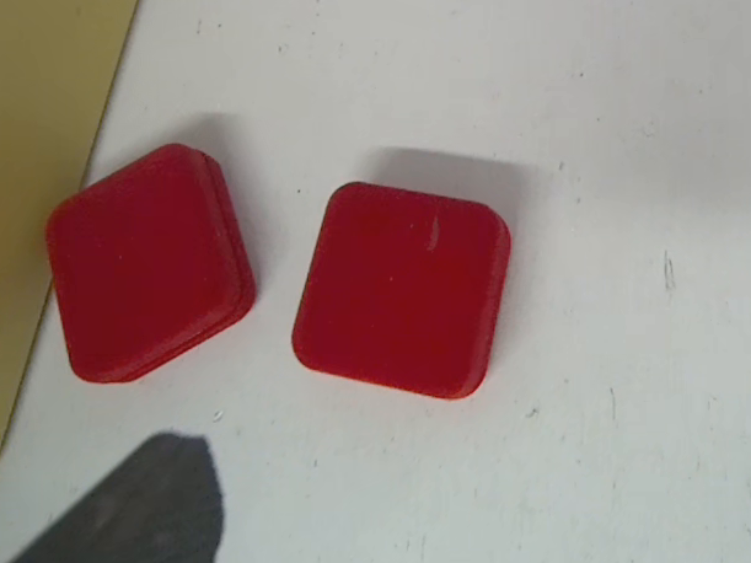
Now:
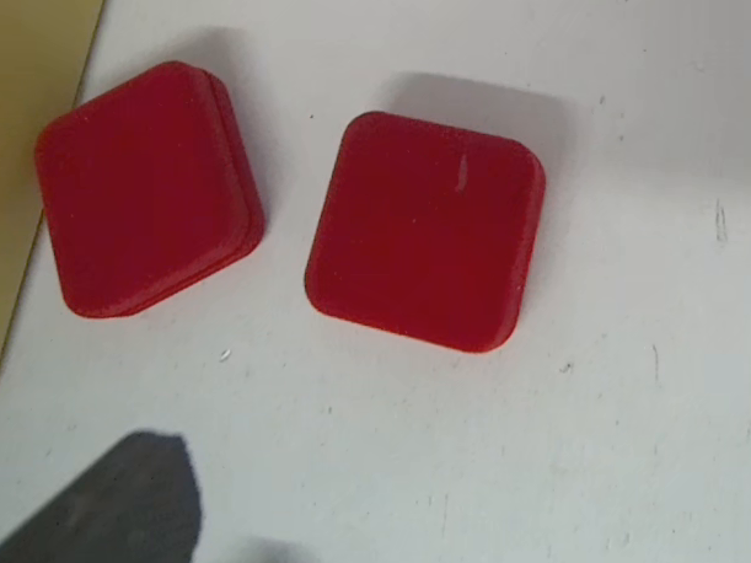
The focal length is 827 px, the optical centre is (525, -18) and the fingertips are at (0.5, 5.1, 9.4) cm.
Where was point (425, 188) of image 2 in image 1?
[401, 249]
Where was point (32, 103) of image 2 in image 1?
[43, 189]
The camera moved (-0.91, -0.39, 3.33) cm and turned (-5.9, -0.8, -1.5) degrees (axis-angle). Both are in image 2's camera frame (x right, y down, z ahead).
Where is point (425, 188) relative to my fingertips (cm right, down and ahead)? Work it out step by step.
Same point in image 1: (401, 249)
Lens distortion: small, but non-square pixels can throw off triangulation
Estimated depth ≈ 24.0 cm
Right of the camera ≈ -2.9 cm
Down from the camera ≈ 5.6 cm
Offset = (right, down, depth) − fingertips = (-2.9, 5.6, 24.0) − (0.5, 5.1, 9.4) = (-3.4, 0.5, 14.6) cm
If I closed now, would that point be between the fingertips? no
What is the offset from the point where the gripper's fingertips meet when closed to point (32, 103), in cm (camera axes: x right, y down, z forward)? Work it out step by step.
Same point in image 1: (43, 189)
Lens distortion: small
With the camera's turn undone = (43, 189) rotated by (5.9, 0.8, 1.5) degrees = (63, 87)
Disparity in x = 63 − 32 = 31 px
Pixels from centre = 63 − 525 = -462 px
Depth = (focal length × move right − pixels from centre × move ahead) / disparity = (827 × (-0.91) − (-462) × 3.33) / 31 = (-752.57 − (-1538.46)) / 31 = 785.89 / 31 = 25.4 cm
Right of the camera ≈ -15.3 cm
Down from the camera ≈ 3.5 cm
Offset = (right, down, depth) − fingertips = (-15.3, 3.5, 25.4) − (0.5, 5.1, 9.4) = (-15.8, -1.6, 16.0) cm
If I closed now, would that point be between the fingertips? no
